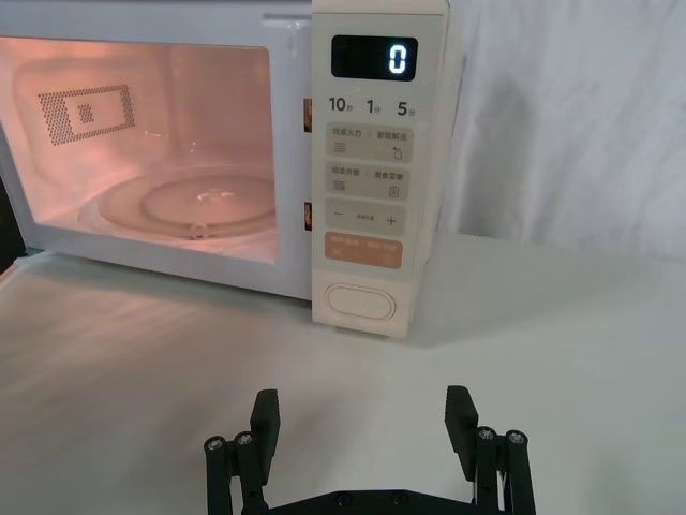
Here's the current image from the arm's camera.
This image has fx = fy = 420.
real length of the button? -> ~5.7 cm.
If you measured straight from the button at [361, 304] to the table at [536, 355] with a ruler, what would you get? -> ~15.5 cm.
